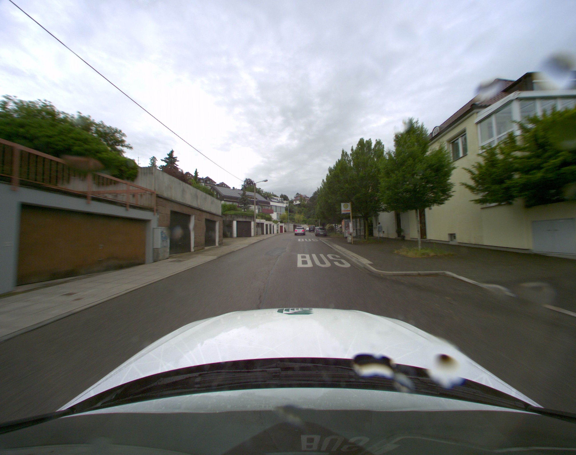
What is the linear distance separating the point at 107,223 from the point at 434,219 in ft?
58.2

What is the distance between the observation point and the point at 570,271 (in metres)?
5.97

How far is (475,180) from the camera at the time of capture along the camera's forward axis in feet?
29.3

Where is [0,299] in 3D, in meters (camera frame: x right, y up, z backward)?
(-6.14, -1.52, -4.54)

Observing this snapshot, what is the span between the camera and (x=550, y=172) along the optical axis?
653 centimetres

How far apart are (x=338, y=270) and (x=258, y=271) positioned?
9.18 feet

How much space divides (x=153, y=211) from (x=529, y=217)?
16023 mm

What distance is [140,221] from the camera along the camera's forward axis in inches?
374

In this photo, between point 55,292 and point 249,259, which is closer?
point 55,292

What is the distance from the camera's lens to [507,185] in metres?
7.63

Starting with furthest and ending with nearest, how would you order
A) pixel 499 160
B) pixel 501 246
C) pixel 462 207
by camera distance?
pixel 462 207 → pixel 501 246 → pixel 499 160

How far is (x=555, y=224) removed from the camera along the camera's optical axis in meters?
7.77

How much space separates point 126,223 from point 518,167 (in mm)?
14571

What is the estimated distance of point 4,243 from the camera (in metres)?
4.93

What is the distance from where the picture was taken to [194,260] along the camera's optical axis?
10111 millimetres

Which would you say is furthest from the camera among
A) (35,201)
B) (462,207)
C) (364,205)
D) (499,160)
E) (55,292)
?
(364,205)

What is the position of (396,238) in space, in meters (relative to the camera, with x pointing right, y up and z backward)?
(9.60, -1.10, -19.75)

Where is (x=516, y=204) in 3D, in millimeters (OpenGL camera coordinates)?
(9432, 902, -9057)

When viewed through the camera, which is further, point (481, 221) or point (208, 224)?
point (208, 224)

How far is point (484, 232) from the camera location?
10696mm

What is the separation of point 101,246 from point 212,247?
8.52m

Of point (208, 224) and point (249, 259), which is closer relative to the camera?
point (249, 259)

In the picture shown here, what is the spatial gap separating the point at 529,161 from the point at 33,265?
1473cm
